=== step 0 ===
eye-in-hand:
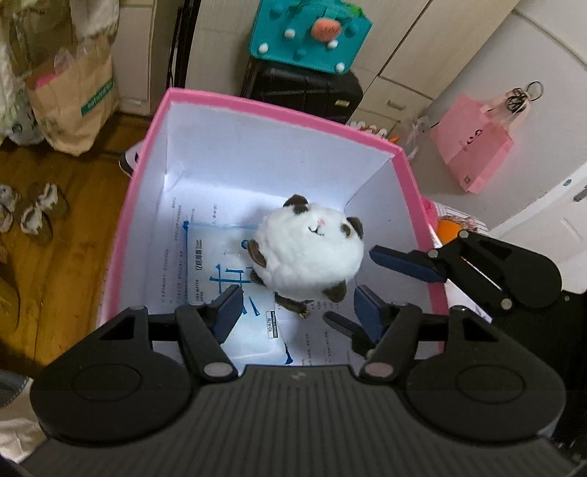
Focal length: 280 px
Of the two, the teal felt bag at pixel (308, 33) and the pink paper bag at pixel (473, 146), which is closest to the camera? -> The teal felt bag, it seems.
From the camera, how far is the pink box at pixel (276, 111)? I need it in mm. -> That's 182 millimeters.
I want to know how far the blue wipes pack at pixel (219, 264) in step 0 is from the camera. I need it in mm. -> Its depth is about 204 millimeters.
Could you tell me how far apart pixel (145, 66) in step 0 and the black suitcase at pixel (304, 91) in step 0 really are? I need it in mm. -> Around 651 millimeters, point to point.
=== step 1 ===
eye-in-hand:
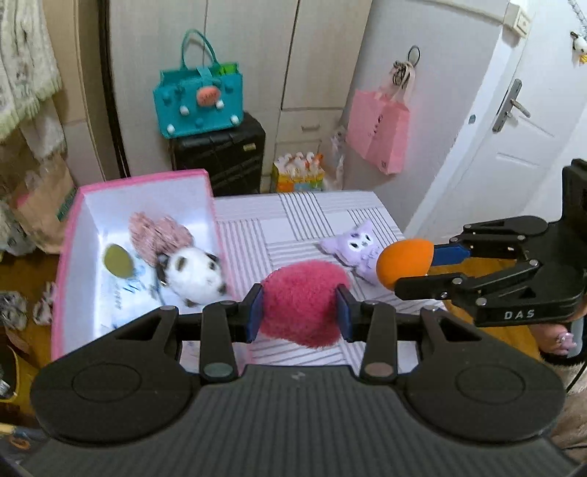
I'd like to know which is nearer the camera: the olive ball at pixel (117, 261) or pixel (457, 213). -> Closer: the olive ball at pixel (117, 261)
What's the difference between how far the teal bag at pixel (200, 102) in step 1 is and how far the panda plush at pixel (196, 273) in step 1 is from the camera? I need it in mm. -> 432 millimeters more distance.
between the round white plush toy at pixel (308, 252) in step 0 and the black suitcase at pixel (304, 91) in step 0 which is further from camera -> The black suitcase is the farther one.
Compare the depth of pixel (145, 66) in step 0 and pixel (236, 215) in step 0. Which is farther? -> Pixel (145, 66) in step 0 sits farther back.
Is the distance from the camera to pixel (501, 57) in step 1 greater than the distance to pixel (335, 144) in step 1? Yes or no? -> No.
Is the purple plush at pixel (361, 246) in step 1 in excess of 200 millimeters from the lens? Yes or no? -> Yes.
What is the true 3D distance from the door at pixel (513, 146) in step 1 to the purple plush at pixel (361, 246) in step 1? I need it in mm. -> My estimate is 920 millimeters.
